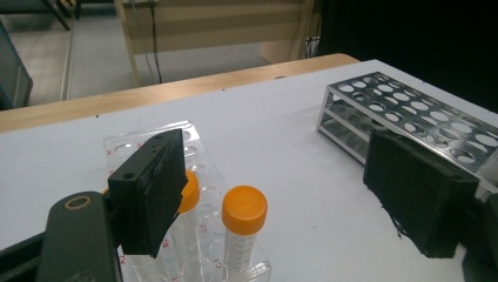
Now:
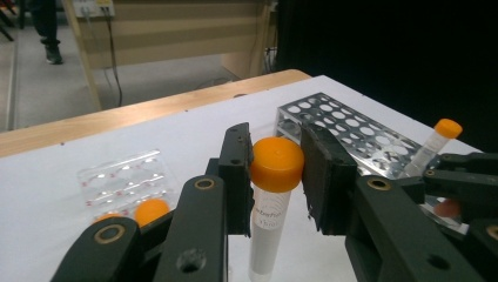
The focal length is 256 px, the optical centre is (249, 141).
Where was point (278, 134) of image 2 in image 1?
[325, 118]
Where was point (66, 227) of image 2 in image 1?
hidden
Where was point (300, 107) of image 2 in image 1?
[353, 86]
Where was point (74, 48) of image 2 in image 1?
[120, 36]
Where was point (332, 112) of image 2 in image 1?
[394, 93]
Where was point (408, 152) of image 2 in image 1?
[496, 143]
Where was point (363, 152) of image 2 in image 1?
[436, 139]
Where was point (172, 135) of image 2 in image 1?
[207, 113]
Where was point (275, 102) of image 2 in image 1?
[320, 85]
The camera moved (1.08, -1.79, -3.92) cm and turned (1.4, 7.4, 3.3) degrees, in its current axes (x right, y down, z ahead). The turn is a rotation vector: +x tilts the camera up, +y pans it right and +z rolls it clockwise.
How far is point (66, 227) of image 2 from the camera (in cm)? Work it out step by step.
Match in image 1: hidden, so can't triangulate
Estimated depth: about 27.0 cm
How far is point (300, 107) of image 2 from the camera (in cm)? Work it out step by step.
Match in image 1: (353, 86)
Lens distortion: small
With the camera's turn undone = (353, 86) rotated by (-1.4, -7.4, -3.3) degrees = (313, 90)
Parallax in y = 90 - 107 = -17 px
Pixels from centre = 90 - 141 = -51 px
Depth = (focal length * move down - pixels from centre * move ahead) / parallax = (256 * (-1.79) - (-51) * (-3.92)) / (-17) = (-458.24 - 199.92) / (-17) = -658.16 / (-17) = 38.7 cm
